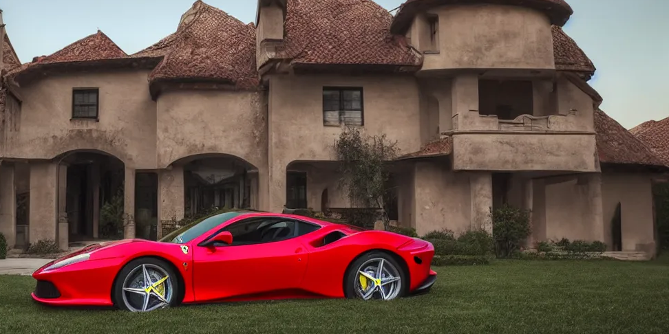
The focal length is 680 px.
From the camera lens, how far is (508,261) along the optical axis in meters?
18.5

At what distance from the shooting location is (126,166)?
2507 centimetres

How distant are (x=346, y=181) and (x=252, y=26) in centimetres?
861

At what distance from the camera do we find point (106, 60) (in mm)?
24908

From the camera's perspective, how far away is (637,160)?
24550mm

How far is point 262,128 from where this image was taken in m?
24.2

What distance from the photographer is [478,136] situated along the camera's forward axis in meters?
21.6

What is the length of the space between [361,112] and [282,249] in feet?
52.1

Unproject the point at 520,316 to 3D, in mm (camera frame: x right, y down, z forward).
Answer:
(1861, 1496, 6790)

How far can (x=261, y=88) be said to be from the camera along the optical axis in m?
24.1

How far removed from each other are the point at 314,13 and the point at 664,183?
51.3 feet

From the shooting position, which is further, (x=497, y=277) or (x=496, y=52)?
(x=496, y=52)

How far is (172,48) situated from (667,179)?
2170 cm

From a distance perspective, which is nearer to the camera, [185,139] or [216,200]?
[185,139]

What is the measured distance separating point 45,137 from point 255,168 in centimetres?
786

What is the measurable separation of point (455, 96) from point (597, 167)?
5246mm

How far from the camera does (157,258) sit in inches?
300

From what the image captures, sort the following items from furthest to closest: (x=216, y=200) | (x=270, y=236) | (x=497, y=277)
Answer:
(x=216, y=200), (x=497, y=277), (x=270, y=236)

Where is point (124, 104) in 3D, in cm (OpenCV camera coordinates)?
(-785, -235, 2534)

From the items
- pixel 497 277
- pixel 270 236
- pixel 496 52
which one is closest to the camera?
pixel 270 236

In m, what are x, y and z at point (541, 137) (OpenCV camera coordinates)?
(6.69, -0.97, 21.98)

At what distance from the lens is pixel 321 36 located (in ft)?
76.4

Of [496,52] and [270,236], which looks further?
[496,52]
